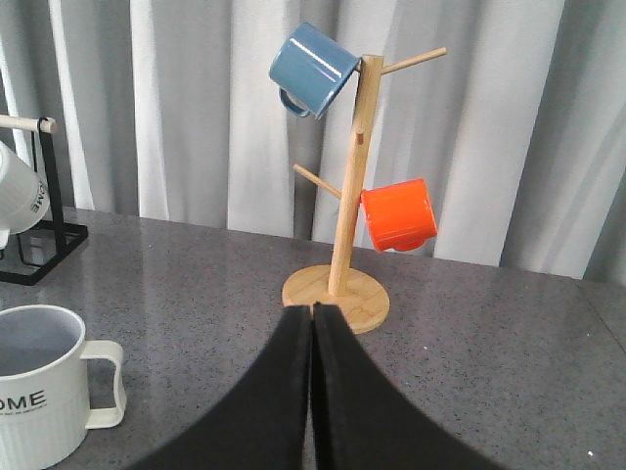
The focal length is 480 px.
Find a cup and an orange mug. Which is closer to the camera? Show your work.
Cup: at (311, 68), depth ≈ 45.0 cm
Orange mug: at (398, 211), depth ≈ 50.2 cm
Comparison: 45.0 < 50.2
Closer: cup
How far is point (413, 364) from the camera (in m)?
0.502
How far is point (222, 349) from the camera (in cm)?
49.5
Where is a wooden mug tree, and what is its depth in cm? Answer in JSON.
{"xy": [362, 298], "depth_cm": 58.1}
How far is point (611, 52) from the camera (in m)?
0.566
